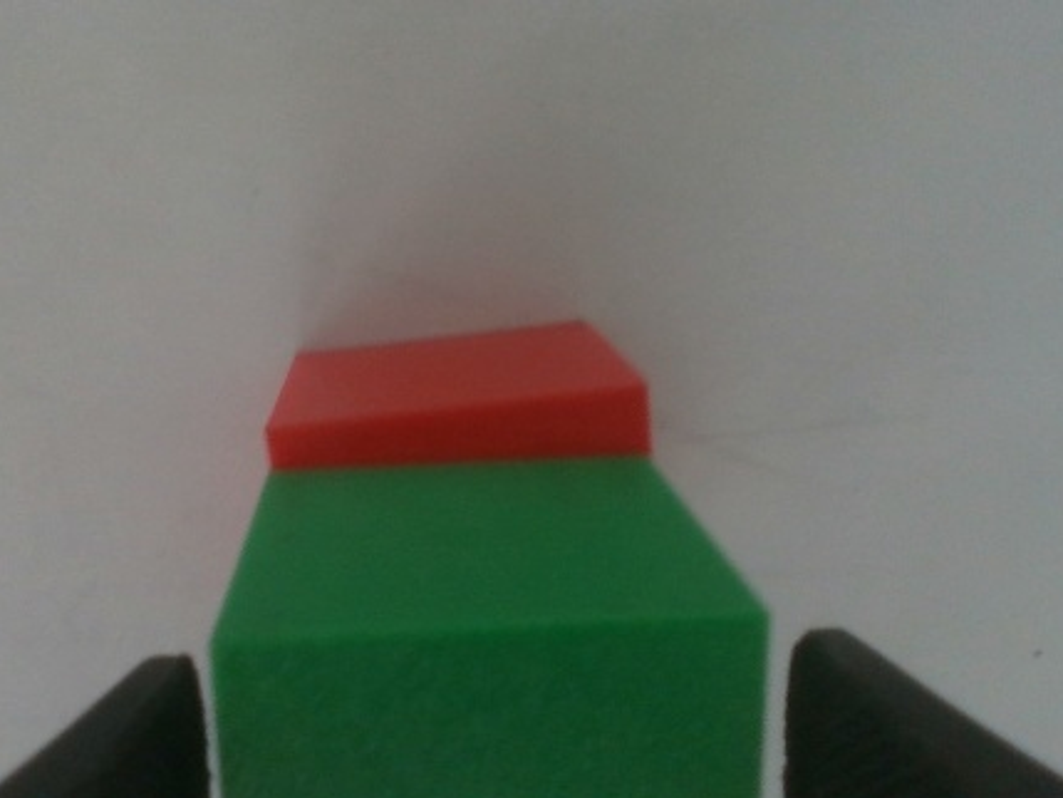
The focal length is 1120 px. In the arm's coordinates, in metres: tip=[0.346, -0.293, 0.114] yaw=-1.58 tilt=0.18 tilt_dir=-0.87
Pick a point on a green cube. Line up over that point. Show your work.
Green cube: pixel (491, 670)
Spot straight below the gripper: (509, 739)
Error right in the picture ≈ -0.004 m
Error up in the picture ≈ 0.017 m
Picture right, in the arm's axes = (cos(yaw), sin(yaw)) = (cos(-1.58), sin(-1.58)) = (-0.009, -1.000)
Picture up, in the arm's axes = (-sin(yaw), cos(yaw)) = (1.000, -0.009)
Move = error right × picture right + error up × picture up = -0.004 × (-0.009, -1.000) + 0.017 × (1.000, -0.009) = (0.017, 0.004) m
Target = tip + move = (0.346, -0.293) + (0.017, 0.004) = (0.363, -0.289) m
Distance to move = √(0.017² + 0.004²) = 0.017 m
Lined up already (within 0.02 m)? 0.017 < 0.02, so yes
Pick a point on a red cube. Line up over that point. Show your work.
Red cube: pixel (454, 395)
Spot straight below the gripper: (509, 739)
Error right in the picture ≈ 0.001 m
Error up in the picture ≈ 0.027 m
Picture right, in the arm's axes = (cos(yaw), sin(yaw)) = (cos(-1.58), sin(-1.58)) = (-0.009, -1.000)
Picture up, in the arm's axes = (-sin(yaw), cos(yaw)) = (1.000, -0.009)
Move = error right × picture right + error up × picture up = 0.001 × (-0.009, -1.000) + 0.027 × (1.000, -0.009) = (0.027, -0.001) m
Target = tip + move = (0.346, -0.293) + (0.027, -0.001) = (0.373, -0.294) m
Distance to move = √(0.027² + (-0.001)²) = 0.027 m
Lined up already (within 0.02 m)? 0.027 ≥ 0.02, so no
